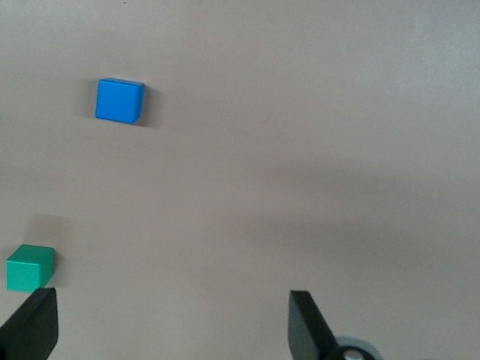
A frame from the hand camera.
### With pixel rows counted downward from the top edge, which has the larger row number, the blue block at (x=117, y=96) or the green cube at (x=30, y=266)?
The green cube

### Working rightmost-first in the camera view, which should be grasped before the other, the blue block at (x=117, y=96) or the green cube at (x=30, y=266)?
The blue block

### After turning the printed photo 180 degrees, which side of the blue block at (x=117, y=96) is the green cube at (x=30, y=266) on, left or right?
Right

